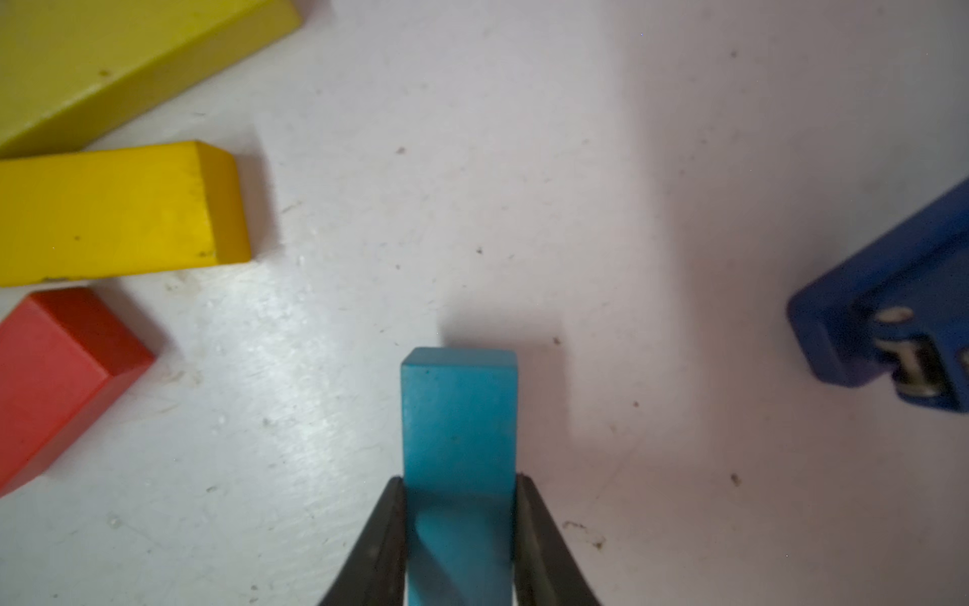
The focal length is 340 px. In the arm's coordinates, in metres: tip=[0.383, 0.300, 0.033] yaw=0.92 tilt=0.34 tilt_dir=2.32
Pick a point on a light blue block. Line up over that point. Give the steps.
Light blue block: pixel (458, 419)
Going straight down, the gripper lands at: (474, 496)
Gap right in the picture ≈ -0.005 m
Gap up in the picture ≈ 0.024 m
Picture right, in the arm's axes = (cos(yaw), sin(yaw)) = (cos(0.92), sin(0.92)) = (0.606, 0.796)
Picture up, in the arm's axes = (-sin(yaw), cos(yaw)) = (-0.796, 0.606)
Move = gap right × picture right + gap up × picture up = -0.005 × (0.606, 0.796) + 0.024 × (-0.796, 0.606) = (-0.022, 0.011) m
New position = tip + move = (0.383, 0.300) + (-0.022, 0.011) = (0.361, 0.311) m
Length of the move = √((-0.022)² + 0.011²) = 0.025 m
Already lined up (within 0.02 m)? 0.025 ≥ 0.02, so no
